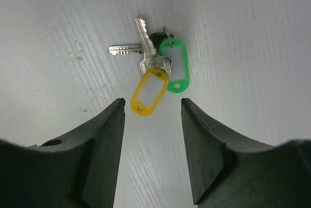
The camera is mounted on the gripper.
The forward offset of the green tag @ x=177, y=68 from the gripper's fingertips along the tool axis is 4 cm.
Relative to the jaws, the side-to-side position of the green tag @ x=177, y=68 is 2 cm to the right.
